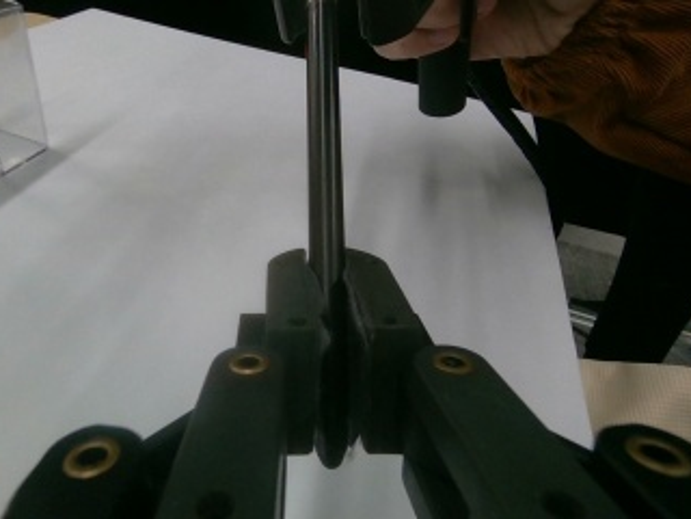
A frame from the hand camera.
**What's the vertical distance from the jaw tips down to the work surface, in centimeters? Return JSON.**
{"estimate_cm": 8.5}

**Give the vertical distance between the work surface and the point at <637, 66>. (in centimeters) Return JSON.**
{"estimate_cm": 10.5}

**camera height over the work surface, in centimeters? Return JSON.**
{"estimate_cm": 16.3}

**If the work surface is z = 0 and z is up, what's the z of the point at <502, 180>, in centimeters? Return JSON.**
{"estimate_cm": 0.0}

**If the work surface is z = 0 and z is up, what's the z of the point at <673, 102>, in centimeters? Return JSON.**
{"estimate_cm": 9.1}

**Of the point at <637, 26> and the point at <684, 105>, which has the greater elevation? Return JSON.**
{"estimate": "point at <637, 26>"}

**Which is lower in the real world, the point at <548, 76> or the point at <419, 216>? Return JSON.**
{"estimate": "point at <419, 216>"}

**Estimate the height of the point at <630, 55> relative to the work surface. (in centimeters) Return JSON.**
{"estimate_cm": 10.9}

